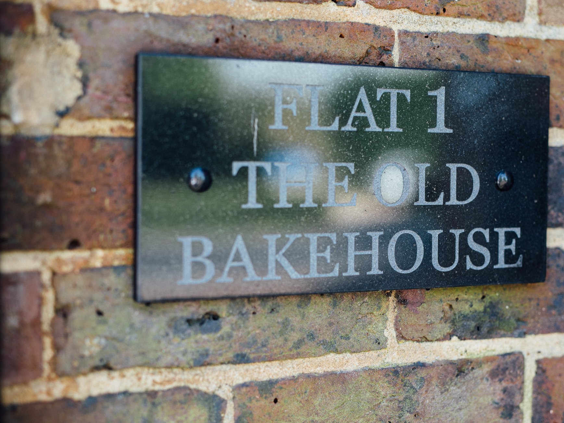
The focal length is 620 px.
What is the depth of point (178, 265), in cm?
35.8
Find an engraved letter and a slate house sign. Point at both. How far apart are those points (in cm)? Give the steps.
Engraved letter: at (196, 259), depth: about 36.0 cm
Slate house sign: at (335, 177), depth: about 37.8 cm
Gap across the image: about 9.4 cm
Depth gap = 37.8 - 36.0 = 1.8 cm
Total distance = sqrt(gap across the image^2 + depth gap^2) = sqrt(9.4^2 + 1.8^2) = 9.6 cm
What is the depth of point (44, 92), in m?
0.348
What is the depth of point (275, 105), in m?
0.367
